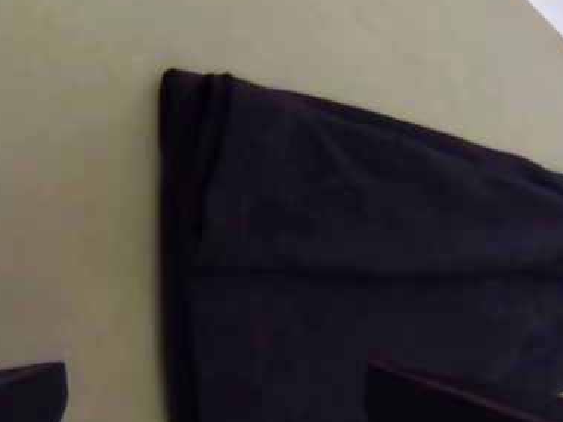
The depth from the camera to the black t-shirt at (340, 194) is 21cm.
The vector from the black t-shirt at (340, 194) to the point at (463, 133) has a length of 12cm.
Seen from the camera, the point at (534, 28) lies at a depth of 40cm.
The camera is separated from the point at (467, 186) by 27cm.
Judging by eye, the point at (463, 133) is 29cm from the camera.
